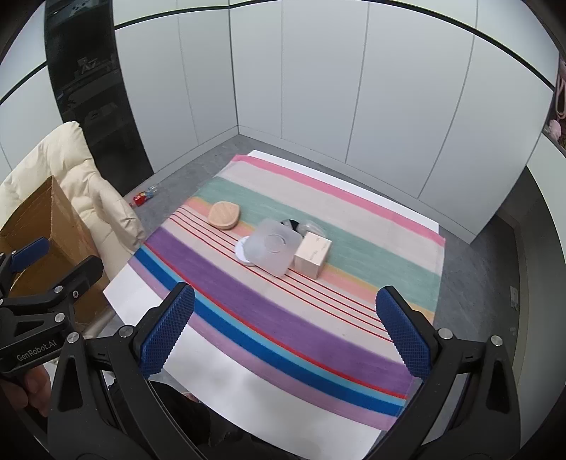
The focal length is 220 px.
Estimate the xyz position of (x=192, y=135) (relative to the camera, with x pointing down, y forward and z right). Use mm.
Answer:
(-600, 1322, -623)

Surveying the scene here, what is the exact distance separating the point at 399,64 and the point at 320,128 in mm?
620

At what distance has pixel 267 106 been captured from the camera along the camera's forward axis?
1322mm

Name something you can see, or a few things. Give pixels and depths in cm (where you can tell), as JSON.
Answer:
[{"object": "open cardboard box", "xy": [46, 230]}, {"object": "rounded wooden box", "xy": [224, 215], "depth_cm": 43.3}, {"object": "striped cloth", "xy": [268, 318], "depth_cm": 31.8}, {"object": "frosted plastic container", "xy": [272, 249], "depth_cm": 35.4}, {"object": "pale wooden cube", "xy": [313, 256], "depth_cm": 33.3}, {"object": "white round disc", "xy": [240, 253], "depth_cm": 37.8}]

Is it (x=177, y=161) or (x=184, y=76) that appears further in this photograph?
(x=177, y=161)

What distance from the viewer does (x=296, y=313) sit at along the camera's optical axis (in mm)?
324

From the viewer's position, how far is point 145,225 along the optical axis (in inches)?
42.33

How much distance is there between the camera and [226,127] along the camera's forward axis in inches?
60.35

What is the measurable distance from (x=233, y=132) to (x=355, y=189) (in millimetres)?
1409

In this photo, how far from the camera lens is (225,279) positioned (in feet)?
1.181

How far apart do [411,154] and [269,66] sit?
972 mm

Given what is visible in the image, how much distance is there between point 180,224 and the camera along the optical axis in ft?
1.433

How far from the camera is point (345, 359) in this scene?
0.272 m

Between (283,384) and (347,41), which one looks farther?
(347,41)

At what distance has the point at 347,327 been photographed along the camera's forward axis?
0.306 metres

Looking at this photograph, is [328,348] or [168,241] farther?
[168,241]

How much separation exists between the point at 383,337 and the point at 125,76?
1.426m

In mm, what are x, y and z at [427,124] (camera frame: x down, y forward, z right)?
(-463, 783, 674)
